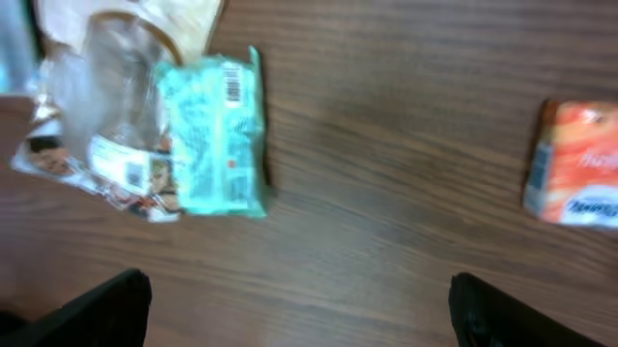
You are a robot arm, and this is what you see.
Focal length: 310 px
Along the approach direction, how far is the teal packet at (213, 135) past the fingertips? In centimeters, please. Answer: 15.4 cm
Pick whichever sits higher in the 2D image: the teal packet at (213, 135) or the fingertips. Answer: the teal packet at (213, 135)
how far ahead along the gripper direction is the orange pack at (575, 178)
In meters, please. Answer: 0.092 m
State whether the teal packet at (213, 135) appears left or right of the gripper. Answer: left
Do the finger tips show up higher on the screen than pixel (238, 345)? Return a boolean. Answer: true
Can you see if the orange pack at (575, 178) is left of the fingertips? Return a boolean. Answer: false
